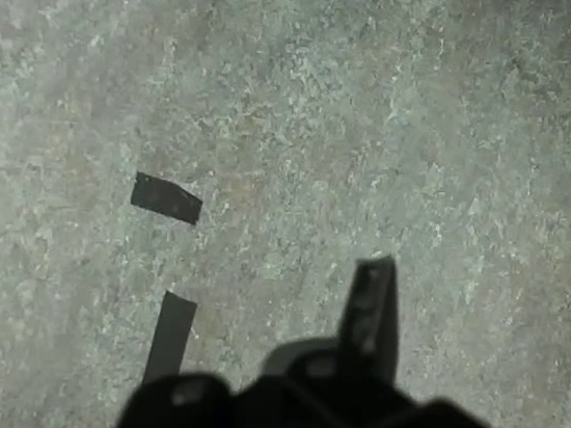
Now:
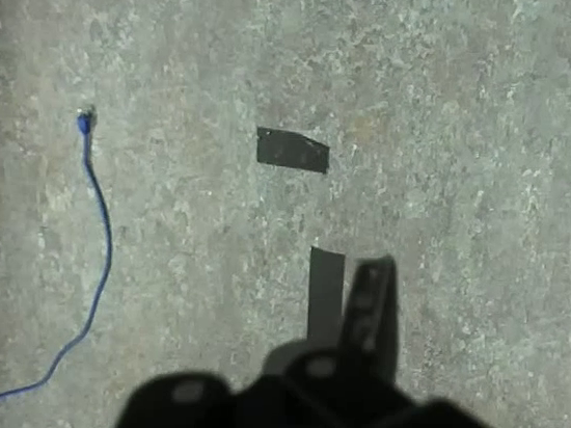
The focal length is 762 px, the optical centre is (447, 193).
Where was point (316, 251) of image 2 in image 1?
[169, 296]
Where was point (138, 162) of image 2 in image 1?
[9, 184]
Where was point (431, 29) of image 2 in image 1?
[315, 115]
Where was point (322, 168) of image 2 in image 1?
[192, 220]
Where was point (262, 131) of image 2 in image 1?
[141, 176]
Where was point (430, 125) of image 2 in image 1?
[299, 197]
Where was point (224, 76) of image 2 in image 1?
[116, 120]
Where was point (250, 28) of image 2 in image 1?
[150, 82]
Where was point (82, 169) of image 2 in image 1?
out of view
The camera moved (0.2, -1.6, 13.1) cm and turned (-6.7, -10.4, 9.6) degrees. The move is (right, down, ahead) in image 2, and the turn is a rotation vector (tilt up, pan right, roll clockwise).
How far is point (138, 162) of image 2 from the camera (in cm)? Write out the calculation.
In image 1: (9, 184)
Lens distortion: small
With the camera's turn undone = (9, 184) rotated by (6.7, 10.4, -9.6) degrees = (173, 156)
Disparity in x = 173 - 138 = 35 px
Pixels from centre = 173 - 447 = -274 px
Depth = (focal length × move right - pixels from centre × move ahead) / disparity = (762 × 0.2 - (-274) × 13.1) / 35 = (152.4 - (-3589.4)) / 35 = 3741.8 / 35 = 106.9 cm
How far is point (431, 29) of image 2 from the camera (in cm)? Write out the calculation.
In image 1: (315, 115)
Lens distortion: small
With the camera's turn undone = (315, 115) rotated by (6.7, 10.4, -9.6) degrees = (434, 37)
Disparity in y = 37 - 29 = 8 px, too small to triangulate
Depth ≈ 92.0 cm
